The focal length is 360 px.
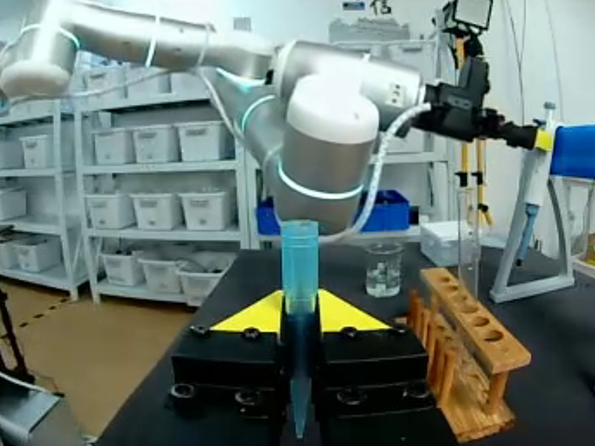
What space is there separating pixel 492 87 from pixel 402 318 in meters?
2.518

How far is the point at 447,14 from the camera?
1.609 m

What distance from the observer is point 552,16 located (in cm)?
215.0

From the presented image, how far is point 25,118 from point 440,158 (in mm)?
3021

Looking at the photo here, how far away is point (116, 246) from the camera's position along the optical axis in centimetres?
258.2

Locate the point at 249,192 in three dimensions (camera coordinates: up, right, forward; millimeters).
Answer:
(171, -272, 2070)

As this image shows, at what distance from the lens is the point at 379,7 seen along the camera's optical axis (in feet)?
7.457

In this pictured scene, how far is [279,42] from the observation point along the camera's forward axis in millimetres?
2377

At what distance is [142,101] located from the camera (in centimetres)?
202.4

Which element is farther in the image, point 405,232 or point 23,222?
point 23,222

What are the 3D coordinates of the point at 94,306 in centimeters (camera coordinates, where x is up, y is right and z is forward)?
(-63.7, -140.3, 222.9)

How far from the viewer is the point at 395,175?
98.45 inches

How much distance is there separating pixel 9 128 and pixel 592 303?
4.010 metres

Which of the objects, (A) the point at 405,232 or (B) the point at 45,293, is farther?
(B) the point at 45,293

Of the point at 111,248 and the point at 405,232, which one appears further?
the point at 111,248

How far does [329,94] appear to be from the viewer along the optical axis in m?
0.356

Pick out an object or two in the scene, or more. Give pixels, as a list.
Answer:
- rack (469, 356)
- beaker (384, 268)

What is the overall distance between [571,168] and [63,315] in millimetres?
2646
